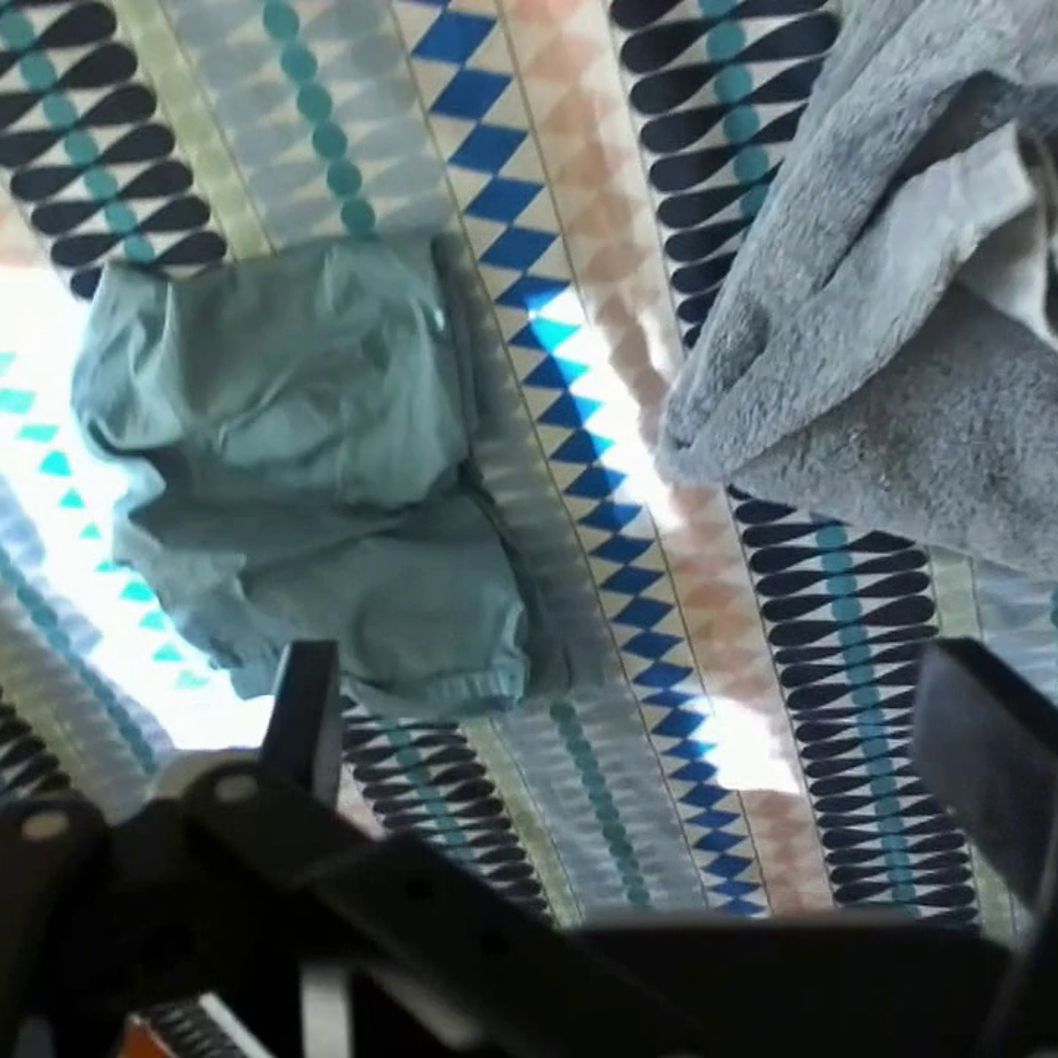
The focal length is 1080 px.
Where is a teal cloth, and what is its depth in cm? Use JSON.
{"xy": [275, 379], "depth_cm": 54.7}
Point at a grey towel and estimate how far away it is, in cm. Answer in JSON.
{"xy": [1026, 362], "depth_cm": 49.3}
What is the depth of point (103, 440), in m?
0.59
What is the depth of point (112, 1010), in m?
0.11
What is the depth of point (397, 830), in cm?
80.9
